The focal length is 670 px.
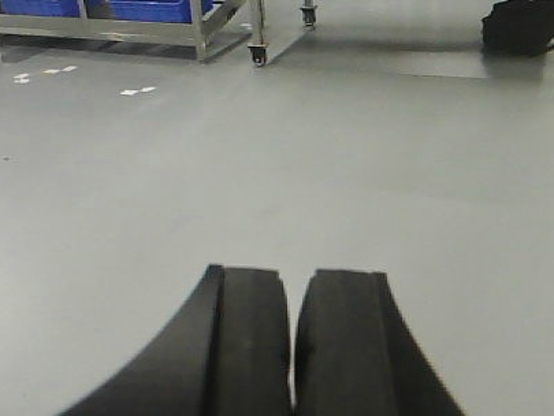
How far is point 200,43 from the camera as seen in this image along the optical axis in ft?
9.824

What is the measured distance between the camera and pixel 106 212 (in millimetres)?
1944

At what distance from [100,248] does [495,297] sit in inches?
39.12

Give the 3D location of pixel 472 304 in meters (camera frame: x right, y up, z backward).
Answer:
(0.431, -0.212, -1.512)

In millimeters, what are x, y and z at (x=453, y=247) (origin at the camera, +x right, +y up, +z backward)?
(440, -97, -1702)

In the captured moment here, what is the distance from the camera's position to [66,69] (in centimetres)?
308.5

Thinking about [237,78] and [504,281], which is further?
[237,78]

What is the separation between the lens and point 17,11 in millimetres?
3343

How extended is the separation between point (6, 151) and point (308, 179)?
1093 millimetres

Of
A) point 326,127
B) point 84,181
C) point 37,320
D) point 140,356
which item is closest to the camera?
point 140,356

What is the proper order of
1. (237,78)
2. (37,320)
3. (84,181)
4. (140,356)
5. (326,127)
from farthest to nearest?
(237,78) > (326,127) > (84,181) > (37,320) > (140,356)

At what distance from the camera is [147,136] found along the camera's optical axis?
238.7 cm

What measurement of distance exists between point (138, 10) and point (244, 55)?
523 millimetres

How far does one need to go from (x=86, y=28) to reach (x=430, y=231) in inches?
85.11

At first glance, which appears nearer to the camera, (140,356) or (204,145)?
(140,356)

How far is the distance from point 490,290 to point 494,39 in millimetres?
1774

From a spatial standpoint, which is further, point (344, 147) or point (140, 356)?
point (344, 147)

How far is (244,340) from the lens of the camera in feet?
0.324

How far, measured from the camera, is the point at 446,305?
1.512m

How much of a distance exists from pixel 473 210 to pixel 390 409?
183.5 cm

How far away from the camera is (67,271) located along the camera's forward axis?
171.2 cm

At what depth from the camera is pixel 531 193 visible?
6.221 feet

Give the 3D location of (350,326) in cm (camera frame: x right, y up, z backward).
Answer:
(1.0, -1.7, -9.7)
